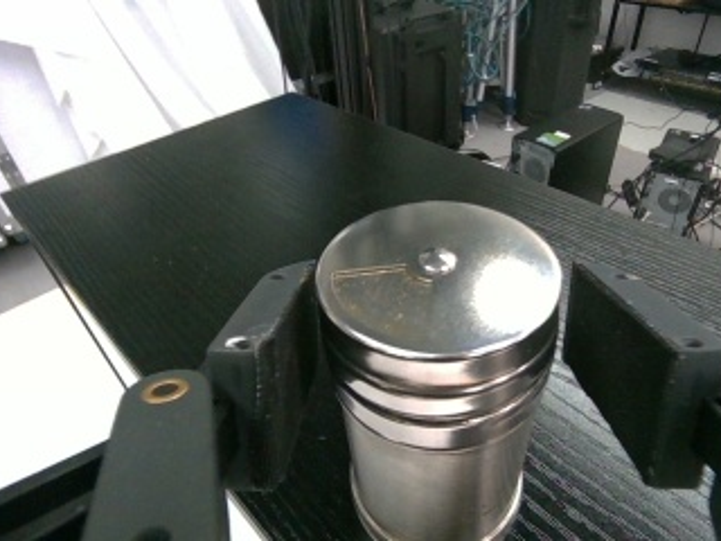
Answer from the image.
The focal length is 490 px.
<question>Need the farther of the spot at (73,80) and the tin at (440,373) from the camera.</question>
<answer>the spot at (73,80)</answer>
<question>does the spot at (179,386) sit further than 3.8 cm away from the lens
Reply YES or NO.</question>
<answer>YES</answer>
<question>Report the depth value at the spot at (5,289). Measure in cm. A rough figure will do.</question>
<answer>164 cm</answer>
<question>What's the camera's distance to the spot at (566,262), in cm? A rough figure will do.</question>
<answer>20 cm</answer>
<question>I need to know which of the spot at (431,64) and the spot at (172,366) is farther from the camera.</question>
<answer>the spot at (431,64)</answer>
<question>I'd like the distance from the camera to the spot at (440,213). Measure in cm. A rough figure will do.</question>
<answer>9 cm</answer>
